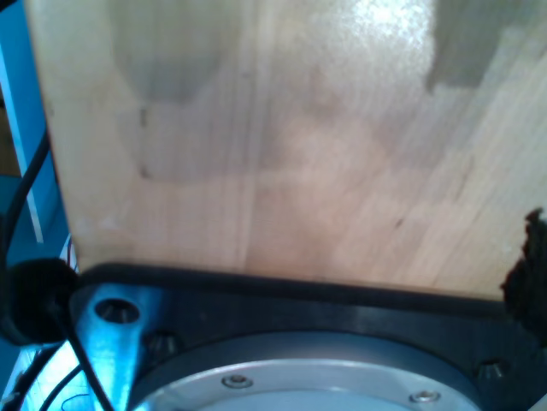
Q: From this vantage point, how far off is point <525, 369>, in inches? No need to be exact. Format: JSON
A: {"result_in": 6}
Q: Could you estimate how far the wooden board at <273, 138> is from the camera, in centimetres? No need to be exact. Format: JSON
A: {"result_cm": 11}
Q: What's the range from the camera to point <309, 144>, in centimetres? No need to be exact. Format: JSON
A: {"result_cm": 11}
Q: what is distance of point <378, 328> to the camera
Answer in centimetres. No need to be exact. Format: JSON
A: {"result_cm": 14}
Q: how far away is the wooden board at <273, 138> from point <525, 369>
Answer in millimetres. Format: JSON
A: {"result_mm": 113}
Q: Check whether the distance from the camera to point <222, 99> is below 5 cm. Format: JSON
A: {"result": false}
